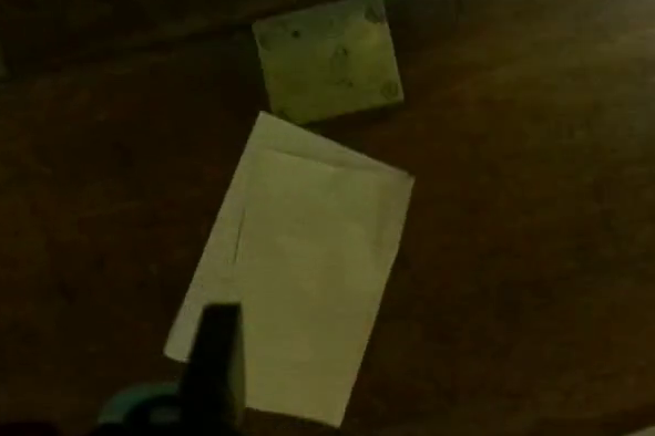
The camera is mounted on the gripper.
Prompt: How wide is the small square plate where the fingers would close on it?
Response: Probably around 7.6 centimeters.

Prompt: please estimate depth for the small square plate
Response: 46.4 centimeters or so.

